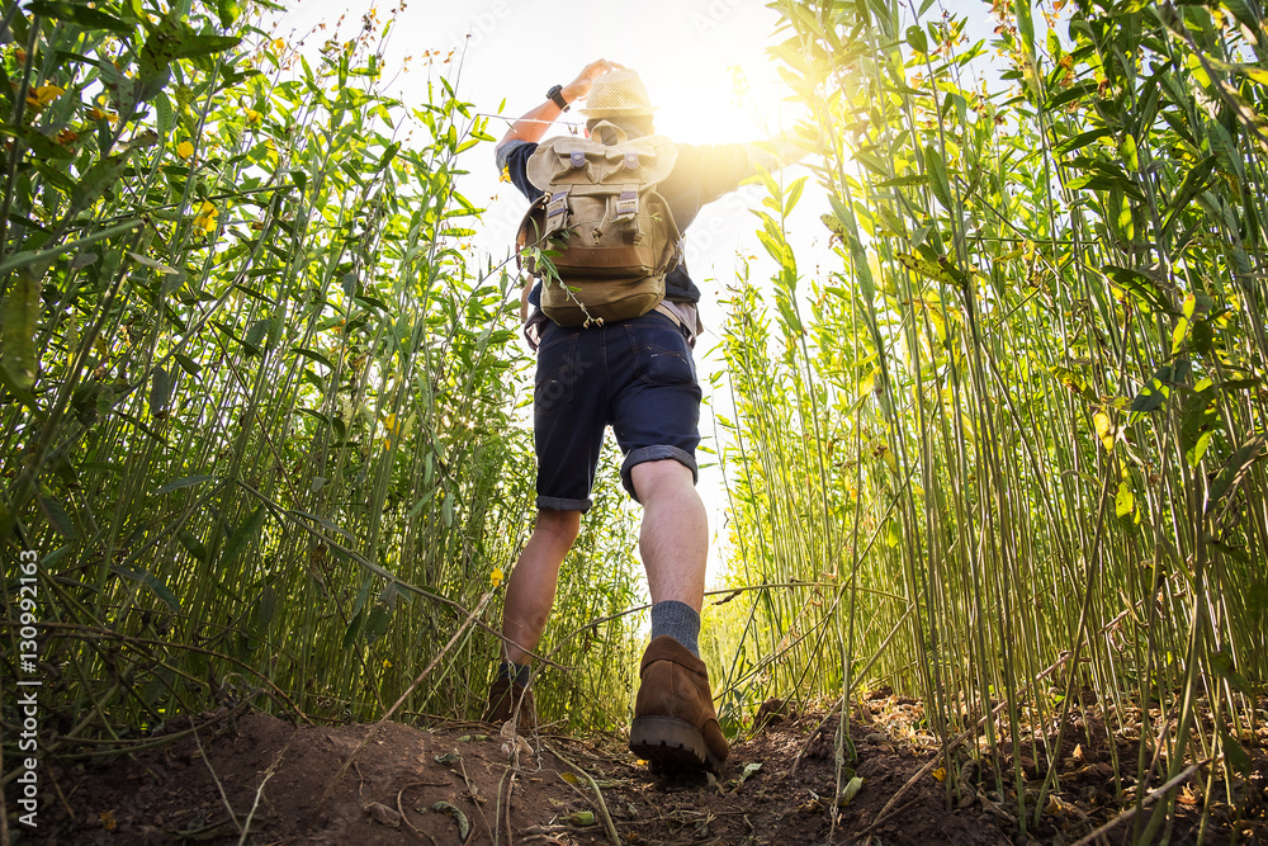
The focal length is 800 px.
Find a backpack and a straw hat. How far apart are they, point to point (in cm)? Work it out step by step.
Backpack: pixel (600, 226), depth ≈ 168.1 cm
Straw hat: pixel (618, 95), depth ≈ 202.6 cm
Offset across the image ≈ 41.8 cm
Depth offset = 202.6 − 168.1 = 34.5 cm
Straight-line distance = √(offset across the image² + depth offset²) = √(41.8² + 34.5²) = 54.2 cm
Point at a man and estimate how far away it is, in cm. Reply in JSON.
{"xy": [643, 430], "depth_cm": 161.0}
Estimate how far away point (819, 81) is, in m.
1.13
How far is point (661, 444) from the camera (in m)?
1.59
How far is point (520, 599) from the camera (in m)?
1.65
